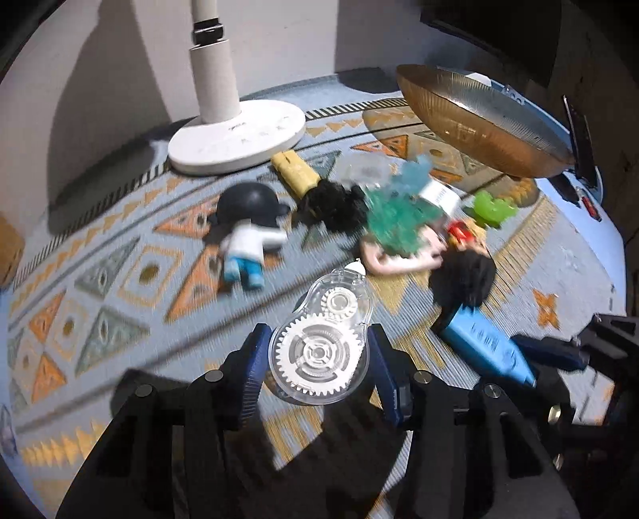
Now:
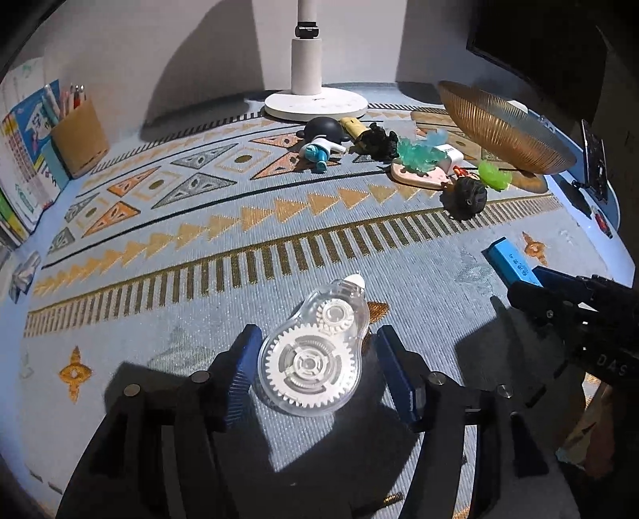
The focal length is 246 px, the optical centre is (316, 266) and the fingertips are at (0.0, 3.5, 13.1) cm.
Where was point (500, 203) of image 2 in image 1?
[506, 252]
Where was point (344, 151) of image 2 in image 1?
[284, 238]
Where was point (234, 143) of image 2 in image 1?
[135, 237]
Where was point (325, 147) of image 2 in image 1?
[254, 253]
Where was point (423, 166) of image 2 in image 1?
[410, 242]
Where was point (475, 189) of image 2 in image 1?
[482, 277]
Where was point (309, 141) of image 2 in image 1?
[229, 231]
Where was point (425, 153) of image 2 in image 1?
[410, 217]
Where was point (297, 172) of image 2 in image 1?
[223, 296]
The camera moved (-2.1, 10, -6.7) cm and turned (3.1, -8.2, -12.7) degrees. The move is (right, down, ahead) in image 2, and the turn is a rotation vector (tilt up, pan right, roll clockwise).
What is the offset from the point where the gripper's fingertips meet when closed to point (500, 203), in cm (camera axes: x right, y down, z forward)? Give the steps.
In image 1: (506, 252)
Lens distortion: too large to triangulate
Estimated depth ≈ 20.1 cm
Right of the camera ≈ 19.5 cm
Down from the camera ≈ -6.7 cm
Offset = (right, down, depth) - fingertips = (19.5, -6.7, 20.1) - (0.0, 3.5, 13.1) = (19.5, -10.2, 7.0) cm
Between the fingers? no
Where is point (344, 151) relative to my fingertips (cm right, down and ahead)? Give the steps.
In image 1: (284, 238)
Lens distortion: too large to triangulate
Estimated depth ≈ 21.4 cm
Right of the camera ≈ 2.6 cm
Down from the camera ≈ -10.9 cm
Offset = (right, down, depth) - fingertips = (2.6, -10.9, 21.4) - (0.0, 3.5, 13.1) = (2.6, -14.4, 8.3) cm
Between the fingers? no
